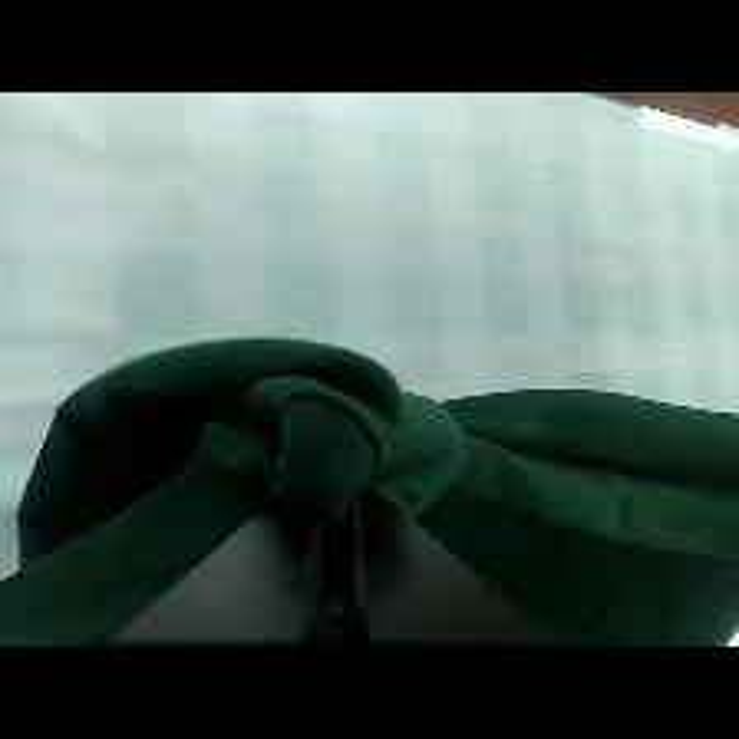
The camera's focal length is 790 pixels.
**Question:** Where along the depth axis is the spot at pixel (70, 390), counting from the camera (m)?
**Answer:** roughly 0.313 m

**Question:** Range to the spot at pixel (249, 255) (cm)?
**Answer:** roughly 37.1 cm

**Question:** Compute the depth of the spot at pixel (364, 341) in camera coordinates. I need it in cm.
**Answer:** roughly 41.0 cm

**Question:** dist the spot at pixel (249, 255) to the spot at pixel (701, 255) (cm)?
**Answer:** roughly 41.8 cm

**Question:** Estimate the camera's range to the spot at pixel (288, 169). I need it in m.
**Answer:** roughly 0.389 m

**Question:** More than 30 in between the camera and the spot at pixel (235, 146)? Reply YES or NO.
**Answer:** NO

